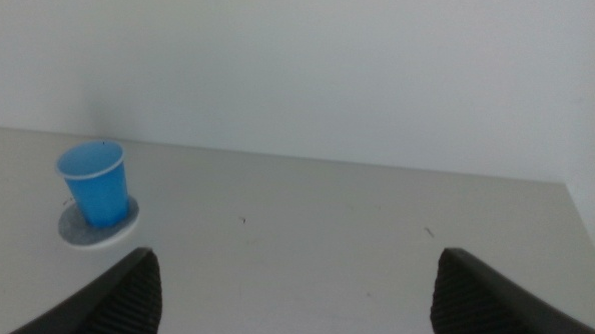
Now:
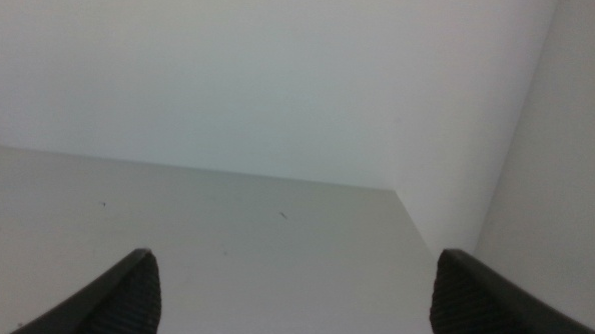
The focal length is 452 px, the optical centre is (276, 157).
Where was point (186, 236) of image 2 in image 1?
[327, 267]
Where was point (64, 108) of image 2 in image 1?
[197, 109]
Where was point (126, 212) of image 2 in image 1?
[265, 234]
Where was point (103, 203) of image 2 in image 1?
[243, 222]
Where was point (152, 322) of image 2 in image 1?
on the gripper
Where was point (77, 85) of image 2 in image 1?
[207, 87]
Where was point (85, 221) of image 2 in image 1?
[228, 248]
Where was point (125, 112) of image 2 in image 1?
[255, 111]
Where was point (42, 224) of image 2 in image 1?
[190, 252]
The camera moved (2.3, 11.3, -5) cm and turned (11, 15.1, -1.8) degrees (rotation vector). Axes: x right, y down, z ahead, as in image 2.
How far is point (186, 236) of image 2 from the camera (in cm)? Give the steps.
Match in image 1: (327, 267)
Lens distortion: small
Corrected for the turn = (327, 267) rotated by (-11, -15.1, 1.8) degrees = (201, 366)
Disparity in y = 366 - 236 = 130 px
Pixels from centre = 366 - 157 = 209 px
Depth = (focal length × move down - pixels from centre × move ahead) / disparity = (452 × 11.3 - 209 × (-5)) / 130 = (5107.6 - (-1045)) / 130 = 6152.6 / 130 = 47.3 cm
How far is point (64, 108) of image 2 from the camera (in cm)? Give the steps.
Match in image 1: (197, 109)
Lens distortion: small
Corrected for the turn = (197, 109) rotated by (-11, -15.1, 1.8) degrees = (65, 192)
Disparity in y = 192 - 108 = 84 px
Pixels from centre = 192 - 157 = 35 px
Depth = (focal length × move down - pixels from centre × move ahead) / disparity = (452 × 11.3 - 35 × (-5)) / 84 = (5107.6 - (-175)) / 84 = 5282.6 / 84 = 62.9 cm
